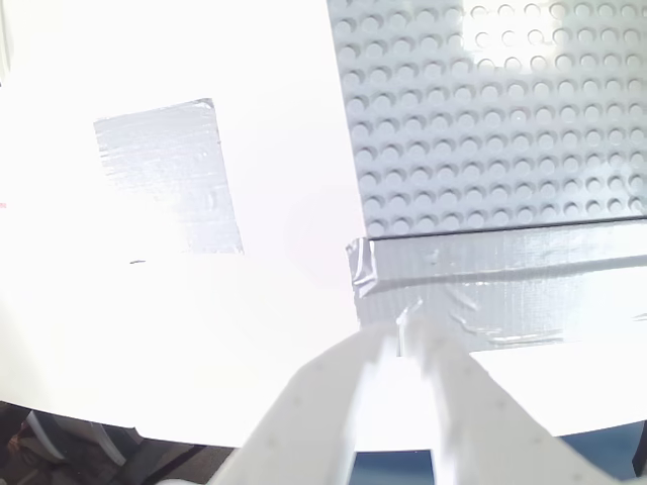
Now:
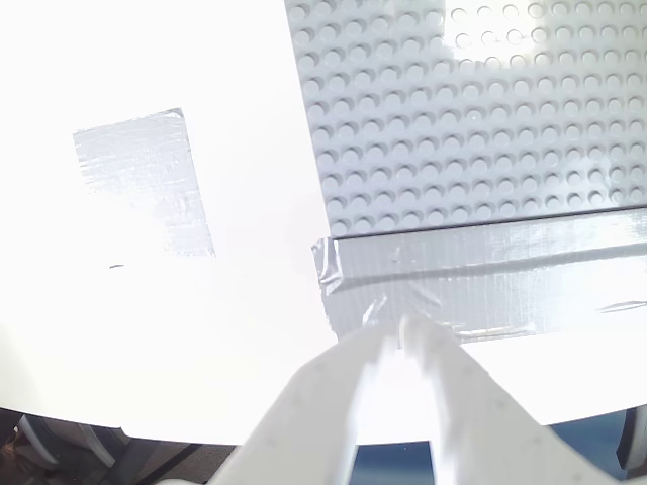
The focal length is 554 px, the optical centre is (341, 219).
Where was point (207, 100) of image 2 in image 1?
[240, 90]
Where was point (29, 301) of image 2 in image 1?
[42, 296]
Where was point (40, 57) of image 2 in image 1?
[61, 41]
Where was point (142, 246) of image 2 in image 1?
[164, 241]
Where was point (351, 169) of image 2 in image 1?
[390, 167]
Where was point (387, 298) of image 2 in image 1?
[422, 302]
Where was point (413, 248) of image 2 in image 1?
[452, 250]
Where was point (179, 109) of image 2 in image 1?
[209, 99]
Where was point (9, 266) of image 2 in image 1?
[22, 259]
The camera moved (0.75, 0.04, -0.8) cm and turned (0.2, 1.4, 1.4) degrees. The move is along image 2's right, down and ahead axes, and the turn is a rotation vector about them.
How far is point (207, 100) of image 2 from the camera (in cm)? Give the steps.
Same point in image 1: (240, 90)
Lens distortion: too large to triangulate
Depth by eye ≈ 17.6 cm
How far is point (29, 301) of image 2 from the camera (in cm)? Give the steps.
Same point in image 1: (42, 296)
Lens distortion: too large to triangulate
Depth by eye ≈ 23.1 cm
